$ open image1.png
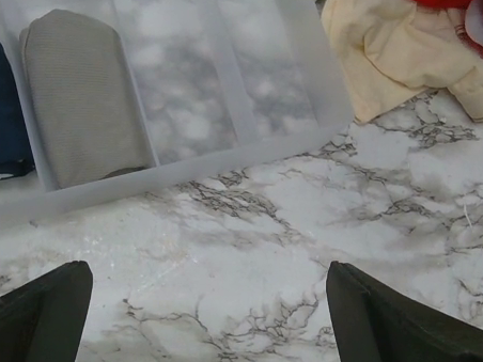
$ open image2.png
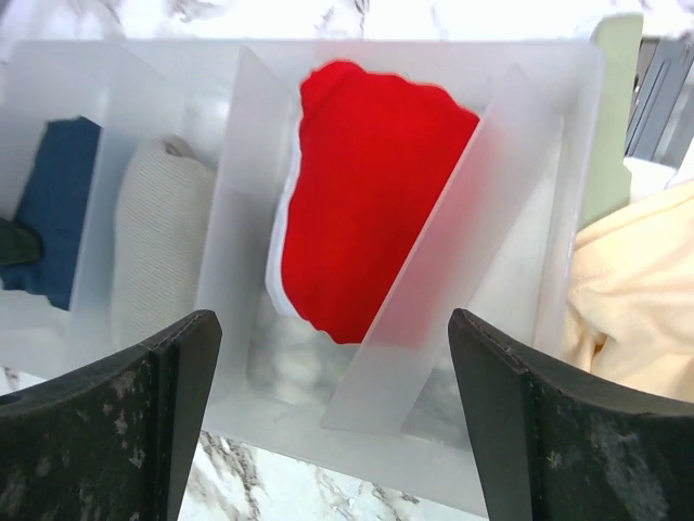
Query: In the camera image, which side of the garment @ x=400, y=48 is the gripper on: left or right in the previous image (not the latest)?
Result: left
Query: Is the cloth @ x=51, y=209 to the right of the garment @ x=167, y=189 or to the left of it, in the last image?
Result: left
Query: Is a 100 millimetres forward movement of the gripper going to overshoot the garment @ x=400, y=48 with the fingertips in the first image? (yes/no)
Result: no
